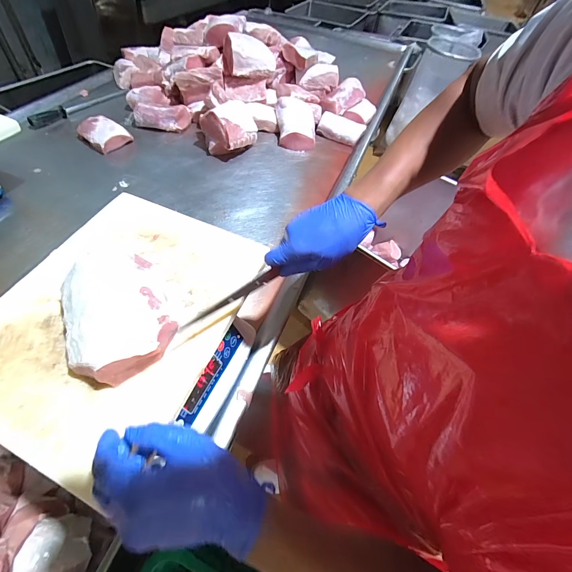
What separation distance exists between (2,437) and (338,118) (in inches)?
47.48

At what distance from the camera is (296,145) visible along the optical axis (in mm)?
996

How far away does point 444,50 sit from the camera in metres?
2.001

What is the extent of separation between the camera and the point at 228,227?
753mm

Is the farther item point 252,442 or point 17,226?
point 252,442

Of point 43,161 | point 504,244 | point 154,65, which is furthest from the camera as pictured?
point 154,65

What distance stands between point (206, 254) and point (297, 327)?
1146 millimetres

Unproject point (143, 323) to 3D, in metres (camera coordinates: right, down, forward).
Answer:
(-0.174, 0.044, 0.346)

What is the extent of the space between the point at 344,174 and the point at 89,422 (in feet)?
2.891

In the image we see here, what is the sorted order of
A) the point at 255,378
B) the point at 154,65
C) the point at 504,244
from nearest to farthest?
the point at 504,244, the point at 255,378, the point at 154,65

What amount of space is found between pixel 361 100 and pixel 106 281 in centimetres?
113.0

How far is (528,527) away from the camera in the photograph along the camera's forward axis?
0.136 meters

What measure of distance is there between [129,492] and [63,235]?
2.352 ft

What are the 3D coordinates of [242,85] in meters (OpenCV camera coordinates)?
(-0.166, -0.739, 1.031)

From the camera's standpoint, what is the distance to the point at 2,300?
1.267 feet

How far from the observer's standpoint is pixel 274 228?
77.6 cm

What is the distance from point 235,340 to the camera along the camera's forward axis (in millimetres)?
506

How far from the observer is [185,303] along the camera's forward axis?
0.414 metres

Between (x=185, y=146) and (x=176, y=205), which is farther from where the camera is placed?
(x=185, y=146)

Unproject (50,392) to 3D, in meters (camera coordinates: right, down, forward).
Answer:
(-0.278, 0.124, 0.332)

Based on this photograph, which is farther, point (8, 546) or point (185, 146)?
point (185, 146)

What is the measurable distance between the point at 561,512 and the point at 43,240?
36.46 inches

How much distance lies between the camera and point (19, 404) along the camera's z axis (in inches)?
12.55
